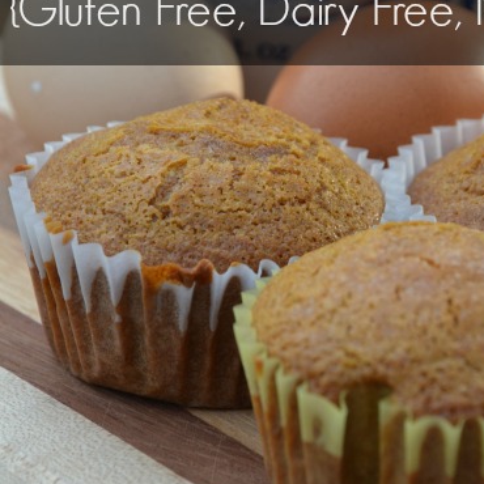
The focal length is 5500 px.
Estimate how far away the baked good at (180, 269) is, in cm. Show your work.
Edge pixels: (9, 200), (384, 200)
Actual span ≈ 6.8 cm
Span in the image = 384 - 9 = 375 px
Distance = focal length · actual span / span in the image = 5500 · 6.8 / 375 = 99.7 cm
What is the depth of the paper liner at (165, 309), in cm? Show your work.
Edge pixels: (29, 156), (246, 406)
Actual span ≈ 6.0 cm
Span in the image = √((246 - 29)² + (406 - 156)²) = 331 px
Distance = focal length · actual span / span in the image = 5500 · 6.0 / 331 = 99.7 cm
